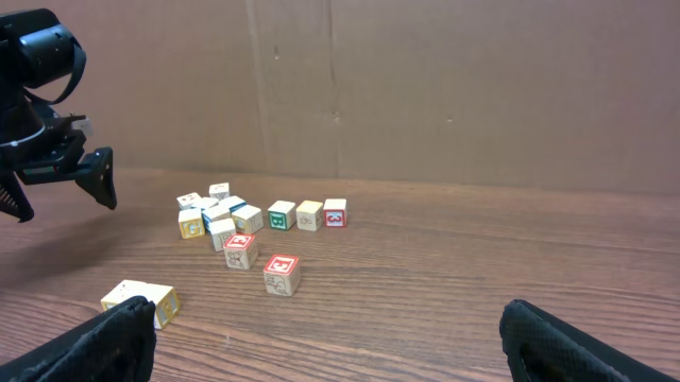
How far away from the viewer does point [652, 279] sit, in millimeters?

364 millimeters

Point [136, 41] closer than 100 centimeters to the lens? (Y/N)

Y

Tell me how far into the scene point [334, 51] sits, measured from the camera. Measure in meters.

0.552 meters

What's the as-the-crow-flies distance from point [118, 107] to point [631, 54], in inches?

34.9 inches

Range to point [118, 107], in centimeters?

71.0 centimeters

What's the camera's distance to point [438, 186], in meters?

0.597 meters

